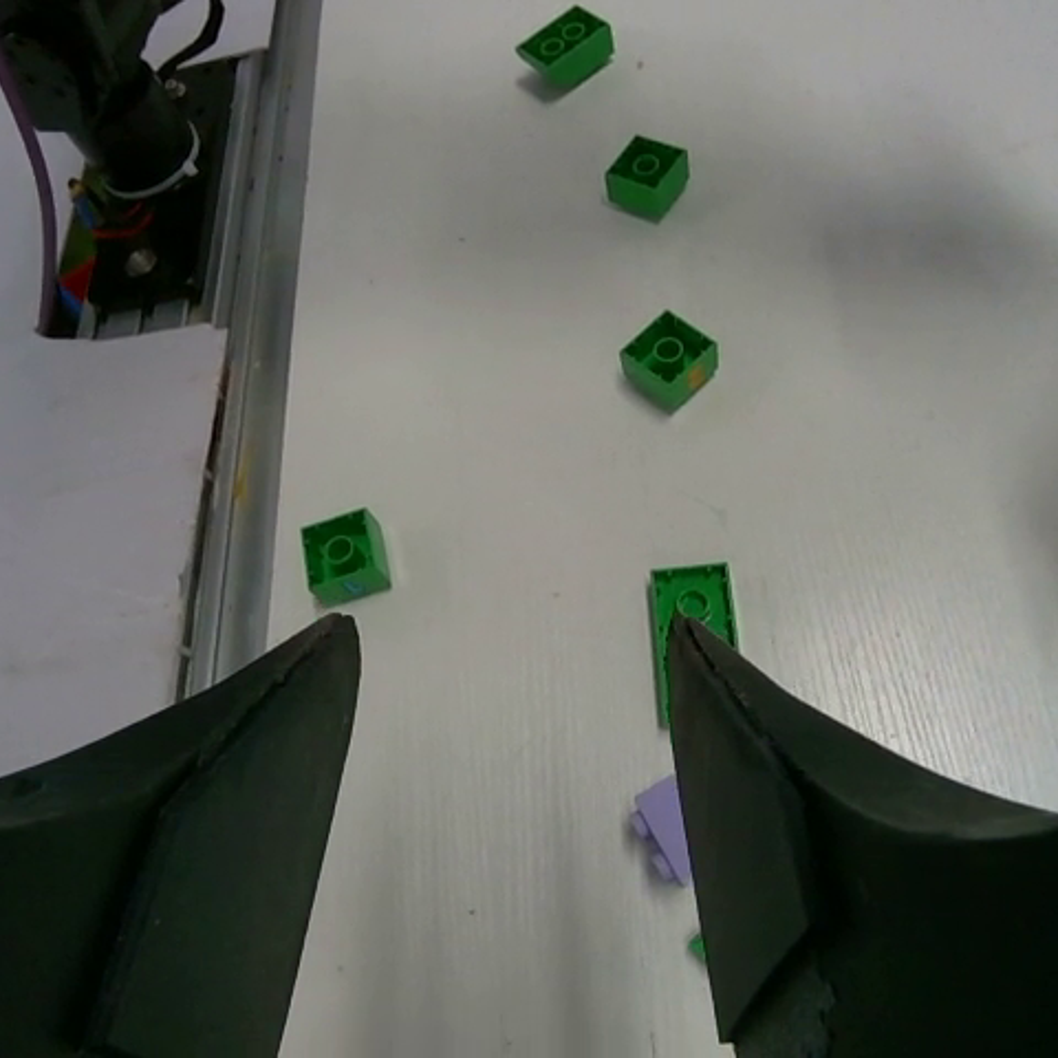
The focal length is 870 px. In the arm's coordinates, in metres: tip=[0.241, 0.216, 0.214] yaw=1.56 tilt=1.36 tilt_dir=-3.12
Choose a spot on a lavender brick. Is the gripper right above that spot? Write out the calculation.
Lavender brick: at (662, 829)
Spot straight below the gripper: (619, 822)
Offset right in the picture: about 0.017 m
Offset up in the picture: about -0.008 m
Picture right, in the arm's axes = (cos(yaw), sin(yaw)) = (cos(1.56), sin(1.56)) = (0.011, 1.000)
Picture up, in the arm's axes = (-sin(yaw), cos(yaw)) = (-1.000, 0.011)
Move = offset right * picture right + offset up * picture up = 0.017 * (0.011, 1.000) + (-0.008) * (-1.000, 0.011) = (0.008, 0.017) m
Goal = tip + move = (0.241, 0.216) + (0.008, 0.017) = (0.249, 0.233) m
Distance to move = sqrt(0.008^2 + 0.017^2) = 0.019 m
Lined up (within 0.02 m)? 0.019 < 0.02, so yes
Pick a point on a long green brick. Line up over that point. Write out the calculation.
Long green brick: at (688, 589)
Spot straight below the gripper: (619, 822)
Offset right in the picture: about 0.032 m
Offset up in the picture: about 0.089 m
Picture right, in the arm's axes = (cos(yaw), sin(yaw)) = (cos(1.56), sin(1.56)) = (0.011, 1.000)
Picture up, in the arm's axes = (-sin(yaw), cos(yaw)) = (-1.000, 0.011)
Move = offset right * picture right + offset up * picture up = 0.032 * (0.011, 1.000) + 0.089 * (-1.000, 0.011) = (-0.089, 0.033) m
Goal = tip + move = (0.241, 0.216) + (-0.089, 0.033) = (0.152, 0.249) m
Distance to move = sqrt((-0.089)^2 + 0.033^2) = 0.095 m
Lined up before moving (within 0.02 m)? 0.095 >= 0.02, so no
